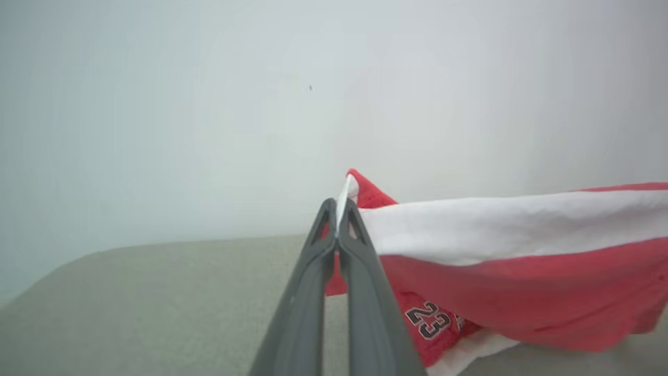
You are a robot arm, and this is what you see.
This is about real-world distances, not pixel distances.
[request] I'm wondering how far pixel 451,349 is from pixel 188,103.
[reply] 58.1 cm.
[request] Compared to pixel 451,349, how much farther from the lens is pixel 284,40?
[reply] 24.9 cm.
[request] How much distance separates the camera from pixel 203,315?
[reply] 27.7 cm.
[request] Say how much deeper pixel 538,159 sits than pixel 146,196.
[reply] 14.9 cm.
[request] pixel 188,103 or pixel 247,255 nearer to camera
[reply] Pixel 247,255.
[request] Next, the distance between pixel 538,159 and pixel 247,255.
[reply] 77.4 cm.
[request] Find the distance between pixel 203,315 and pixel 146,196.
[reply] 38.4 cm.
